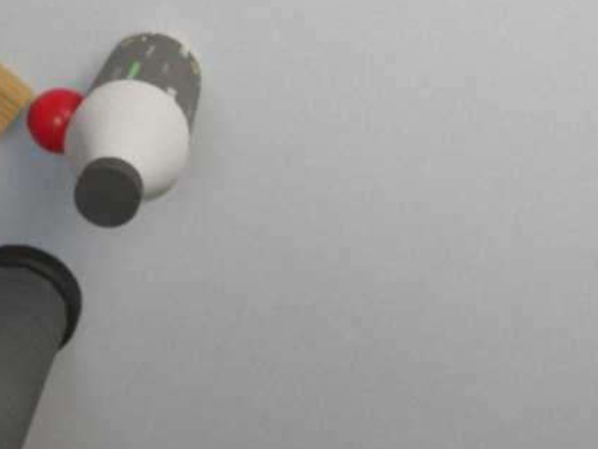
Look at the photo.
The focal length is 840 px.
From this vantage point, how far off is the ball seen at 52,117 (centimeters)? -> 50.9 centimeters
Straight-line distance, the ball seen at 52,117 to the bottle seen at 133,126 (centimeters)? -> 13.4 centimeters
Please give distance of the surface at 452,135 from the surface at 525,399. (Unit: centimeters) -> 23.1 centimeters
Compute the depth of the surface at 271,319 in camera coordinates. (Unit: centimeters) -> 63.0 centimeters
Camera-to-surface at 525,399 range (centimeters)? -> 67.2 centimeters
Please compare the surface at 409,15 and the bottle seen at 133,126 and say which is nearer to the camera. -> the bottle seen at 133,126
